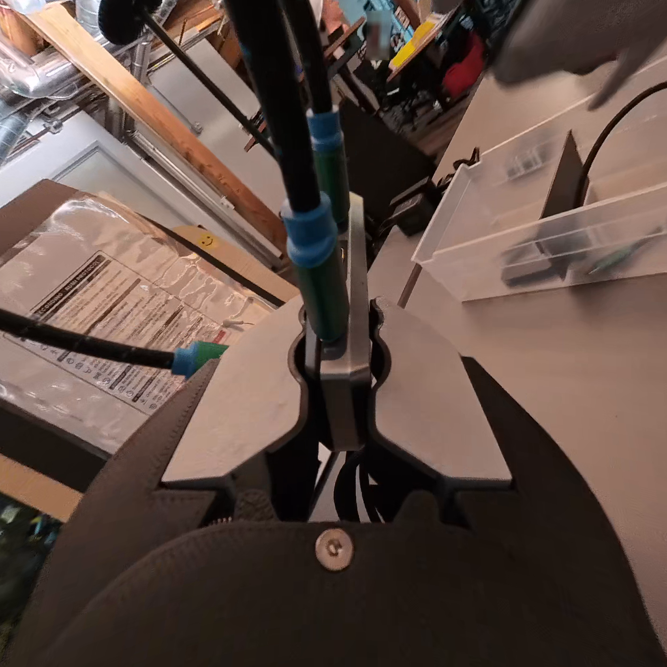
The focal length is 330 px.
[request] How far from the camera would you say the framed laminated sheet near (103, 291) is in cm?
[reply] 38.1
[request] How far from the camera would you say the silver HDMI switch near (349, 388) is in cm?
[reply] 8.3
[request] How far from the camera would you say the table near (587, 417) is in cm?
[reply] 26.1
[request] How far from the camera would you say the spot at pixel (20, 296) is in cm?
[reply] 35.3
